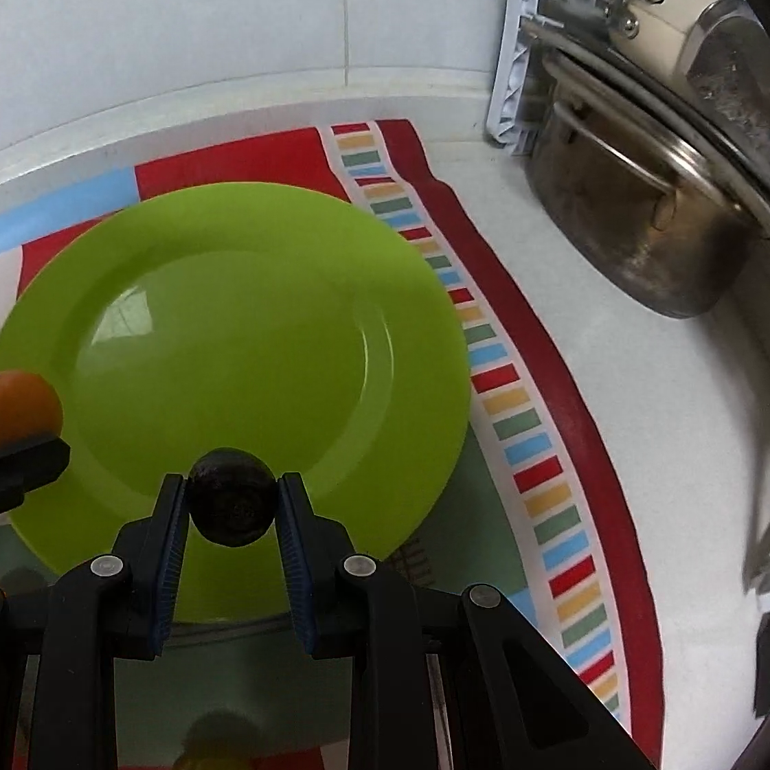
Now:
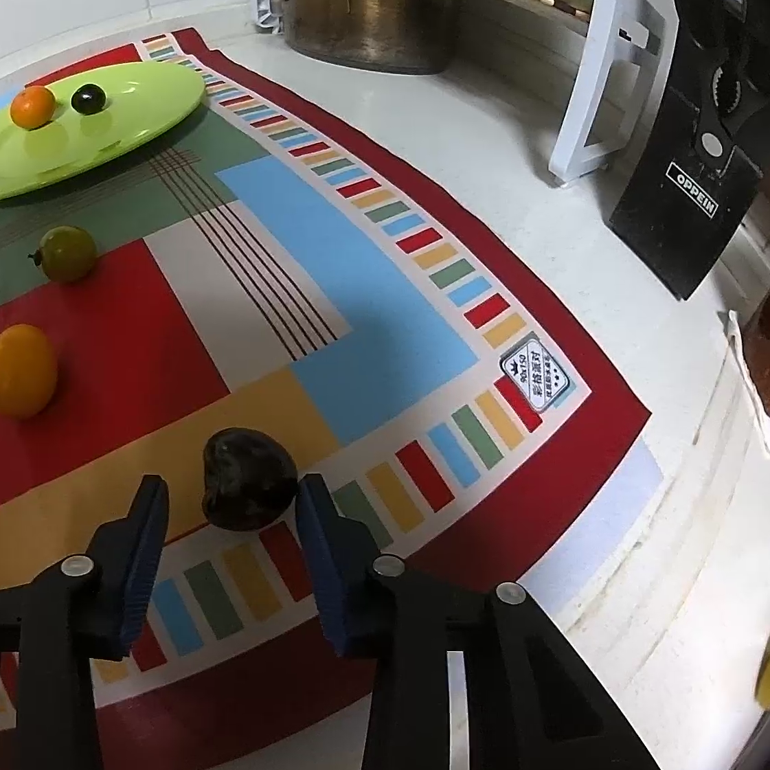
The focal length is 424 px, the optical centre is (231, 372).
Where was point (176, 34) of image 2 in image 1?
[383, 128]
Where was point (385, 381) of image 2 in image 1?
out of view
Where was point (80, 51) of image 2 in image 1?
[232, 124]
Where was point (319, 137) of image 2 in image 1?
[589, 533]
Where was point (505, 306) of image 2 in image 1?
out of view
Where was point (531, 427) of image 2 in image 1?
out of view
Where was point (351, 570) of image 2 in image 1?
on the gripper
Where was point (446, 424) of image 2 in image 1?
out of view
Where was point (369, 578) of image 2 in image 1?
on the gripper
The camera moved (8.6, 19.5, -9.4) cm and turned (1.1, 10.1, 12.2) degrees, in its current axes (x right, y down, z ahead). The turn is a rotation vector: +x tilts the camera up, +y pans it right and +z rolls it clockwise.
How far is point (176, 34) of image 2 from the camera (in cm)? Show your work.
Match in image 1: (383, 128)
Lens distortion: too large to triangulate
Estimated depth ≈ 35.7 cm
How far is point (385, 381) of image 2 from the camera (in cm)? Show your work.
Match in image 1: out of view, so can't triangulate
Estimated depth ≈ 15.1 cm
